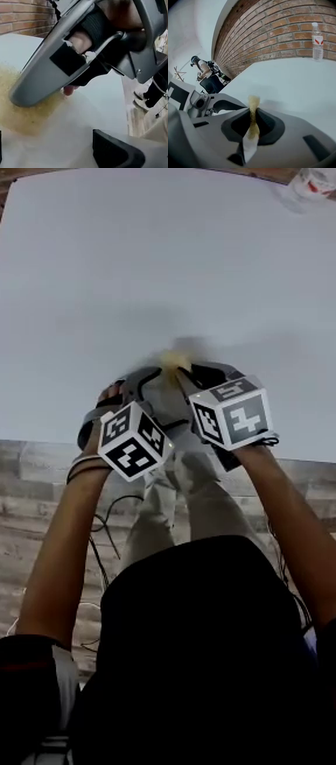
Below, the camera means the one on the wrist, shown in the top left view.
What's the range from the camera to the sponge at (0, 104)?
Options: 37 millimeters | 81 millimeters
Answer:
81 millimeters
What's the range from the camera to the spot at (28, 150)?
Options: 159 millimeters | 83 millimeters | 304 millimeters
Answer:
83 millimeters
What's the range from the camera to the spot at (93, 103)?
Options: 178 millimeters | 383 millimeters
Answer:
178 millimeters
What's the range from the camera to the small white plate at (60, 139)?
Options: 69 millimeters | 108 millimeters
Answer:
108 millimeters
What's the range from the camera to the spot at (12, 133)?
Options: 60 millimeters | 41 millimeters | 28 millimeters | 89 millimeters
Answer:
89 millimeters
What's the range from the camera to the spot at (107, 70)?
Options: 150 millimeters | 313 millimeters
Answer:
150 millimeters
